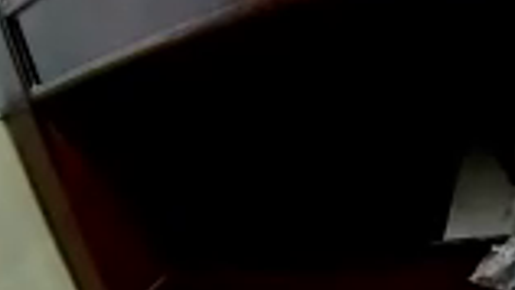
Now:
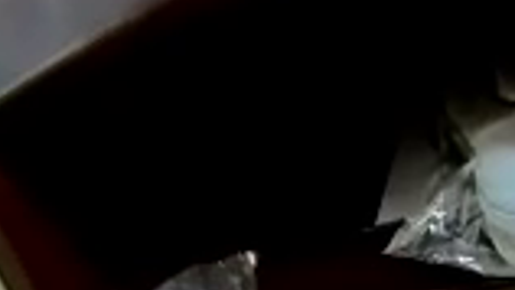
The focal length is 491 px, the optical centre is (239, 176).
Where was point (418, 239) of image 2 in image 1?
[504, 270]
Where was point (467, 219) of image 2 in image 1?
out of view
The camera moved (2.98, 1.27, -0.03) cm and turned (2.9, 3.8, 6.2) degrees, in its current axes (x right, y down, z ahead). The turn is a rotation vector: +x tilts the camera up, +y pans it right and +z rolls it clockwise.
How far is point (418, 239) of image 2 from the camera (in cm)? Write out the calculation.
Match in image 1: (504, 270)
Lens distortion: too large to triangulate
Estimated depth ≈ 21.2 cm
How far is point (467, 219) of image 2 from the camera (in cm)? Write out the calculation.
Match in image 1: out of view, so can't triangulate
Estimated depth ≈ 20.8 cm
